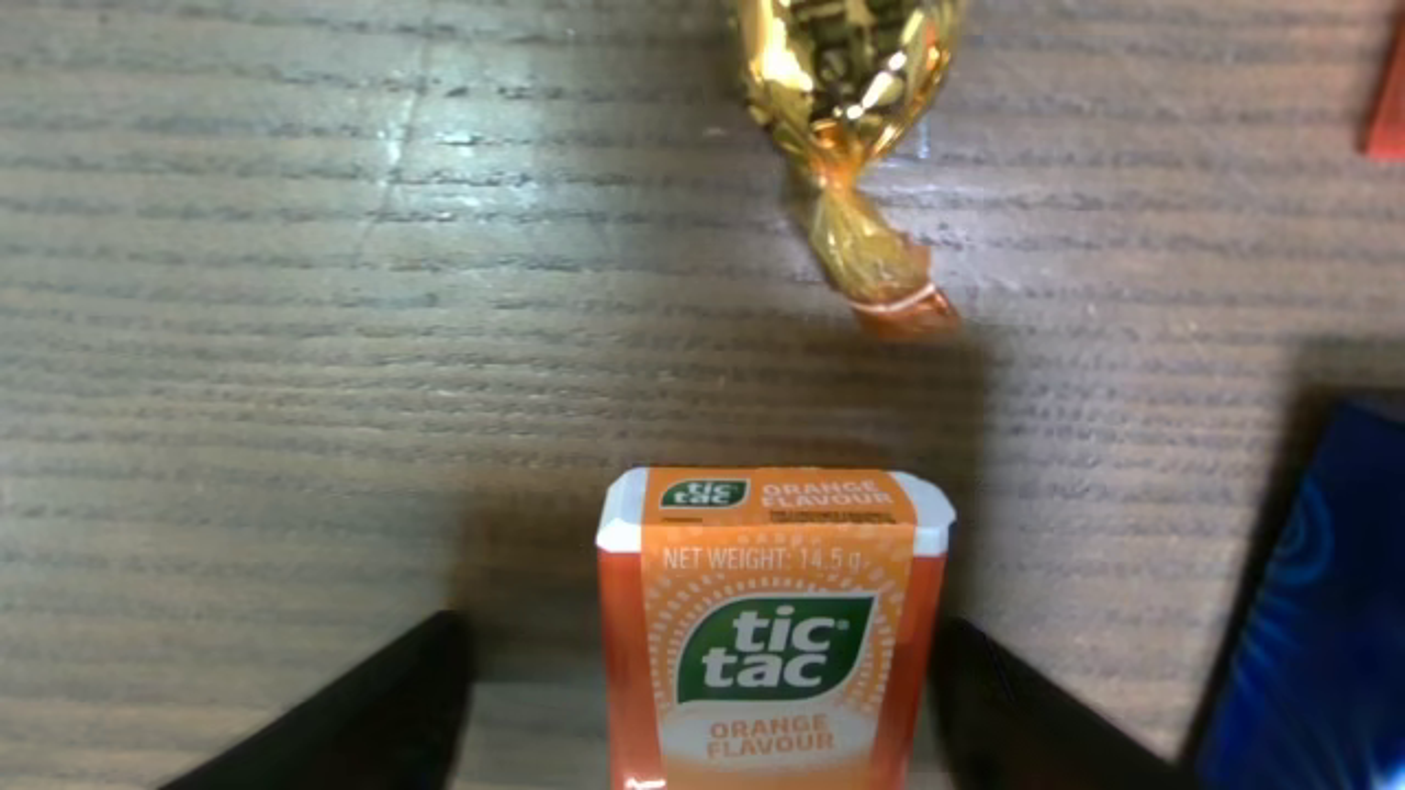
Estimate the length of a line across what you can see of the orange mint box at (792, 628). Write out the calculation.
Physical size ≈ 3.6 cm
Endpoints: (604, 628), (931, 628)
Size in the image = 931 − 604 = 327 px
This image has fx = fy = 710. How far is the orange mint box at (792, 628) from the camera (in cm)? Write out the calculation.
Distance from the camera = focal length × physical size ÷ size in the image = 710 × 3.6 ÷ 327 = 7.8 cm
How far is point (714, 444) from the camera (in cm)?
8.7
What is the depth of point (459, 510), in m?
0.09
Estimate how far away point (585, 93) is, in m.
0.07
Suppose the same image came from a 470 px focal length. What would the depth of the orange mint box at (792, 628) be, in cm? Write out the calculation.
Distance from the camera = focal length × physical size ÷ size in the image = 470 × 3.6 ÷ 327 = 5.2 cm
